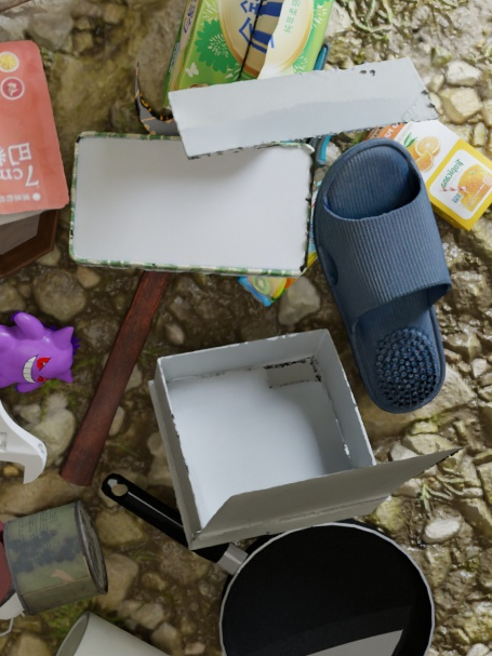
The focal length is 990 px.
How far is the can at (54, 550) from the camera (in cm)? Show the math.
Edges: (43, 510), (70, 604)
Physical span ~ 9.0 cm
Span in pixels = sqrt((70 - 43)**2 + (604 - 510)**2) = 98 px
Distance = focal length * physical span / span in pixels = 990 * 9.0 / 98 = 90.9 cm
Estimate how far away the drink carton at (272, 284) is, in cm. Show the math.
Edges: (318, 187), (238, 282)
Physical span ~ 11.0 cm
Span in pixels = sqrt((318 - 238)**2 + (282 - 187)**2) = 124 px
Distance = focal length * physical span / span in pixels = 990 * 11.0 / 124 = 87.8 cm
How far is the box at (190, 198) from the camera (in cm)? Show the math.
Edges: (70, 195), (311, 209)
Physical span ~ 20.5 cm
Span in pixels = sqrt((311 - 70)**2 + (209 - 195)**2) = 241 px
Distance = focal length * physical span / span in pixels = 990 * 20.5 / 241 = 84.2 cm
